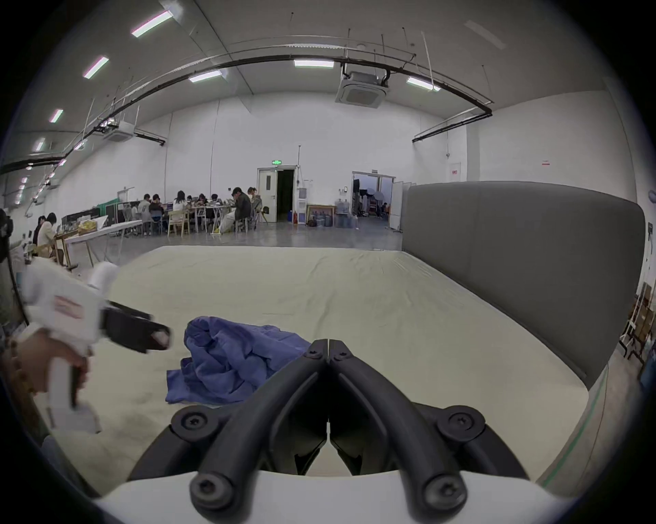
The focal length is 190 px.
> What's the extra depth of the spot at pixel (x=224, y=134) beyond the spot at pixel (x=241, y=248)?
4.65m
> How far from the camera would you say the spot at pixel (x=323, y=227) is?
6.70m
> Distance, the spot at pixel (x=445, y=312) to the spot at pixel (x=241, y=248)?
1.23m
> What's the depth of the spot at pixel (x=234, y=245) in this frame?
3.75m
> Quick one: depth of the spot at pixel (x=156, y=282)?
0.64m
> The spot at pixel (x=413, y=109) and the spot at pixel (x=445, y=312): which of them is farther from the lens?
the spot at pixel (x=413, y=109)
